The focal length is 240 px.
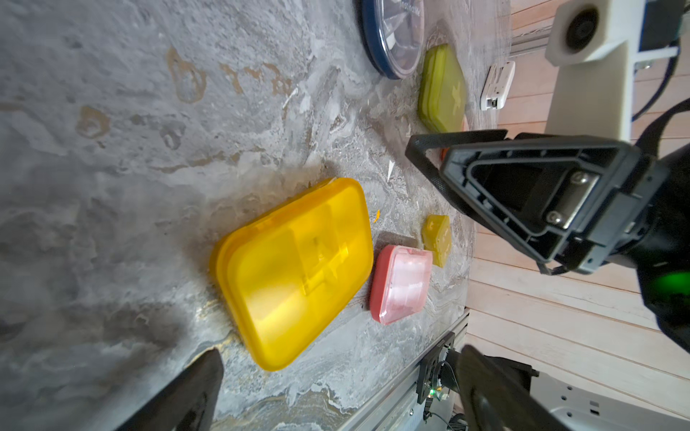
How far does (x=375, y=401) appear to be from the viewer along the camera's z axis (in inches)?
10.55

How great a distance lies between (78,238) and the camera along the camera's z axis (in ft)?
0.244

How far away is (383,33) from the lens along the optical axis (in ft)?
0.504

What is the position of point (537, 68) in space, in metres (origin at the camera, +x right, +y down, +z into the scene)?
(0.564, -0.403, 0.683)

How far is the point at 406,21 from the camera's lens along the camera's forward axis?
16.6 centimetres

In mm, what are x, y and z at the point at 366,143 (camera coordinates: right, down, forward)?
(21, -55, 186)

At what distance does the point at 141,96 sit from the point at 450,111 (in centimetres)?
26.7

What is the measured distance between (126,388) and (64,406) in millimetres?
15

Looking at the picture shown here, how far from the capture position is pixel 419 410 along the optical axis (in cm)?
40.2

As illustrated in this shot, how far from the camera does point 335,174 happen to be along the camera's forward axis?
163mm

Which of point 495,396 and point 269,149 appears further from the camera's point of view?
point 269,149

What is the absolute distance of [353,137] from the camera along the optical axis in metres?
0.173

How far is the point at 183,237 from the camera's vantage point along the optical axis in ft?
0.318

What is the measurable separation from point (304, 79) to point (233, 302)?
0.368 ft

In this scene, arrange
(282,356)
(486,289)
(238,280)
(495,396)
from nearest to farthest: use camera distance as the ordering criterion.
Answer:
(495,396), (238,280), (282,356), (486,289)

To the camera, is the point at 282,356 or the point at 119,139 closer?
the point at 119,139

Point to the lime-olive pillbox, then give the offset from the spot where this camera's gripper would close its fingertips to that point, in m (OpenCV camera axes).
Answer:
[442, 90], offset (0.104, -0.172, 0.146)

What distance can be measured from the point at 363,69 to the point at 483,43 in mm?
386

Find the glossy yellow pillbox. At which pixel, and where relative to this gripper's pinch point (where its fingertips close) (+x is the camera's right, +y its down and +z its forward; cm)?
(294,272), offset (-2.2, -2.7, 2.3)
